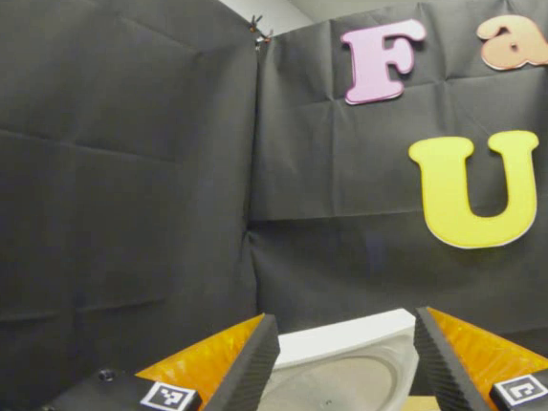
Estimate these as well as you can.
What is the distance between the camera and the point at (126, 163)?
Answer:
Around 693 mm.
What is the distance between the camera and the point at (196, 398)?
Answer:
Around 77 mm.
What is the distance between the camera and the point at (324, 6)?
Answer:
Around 2234 mm.
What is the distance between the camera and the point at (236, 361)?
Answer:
Around 108 mm.
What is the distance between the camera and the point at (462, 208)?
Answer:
Around 646 mm.
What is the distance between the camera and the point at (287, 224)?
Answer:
Around 933 mm.
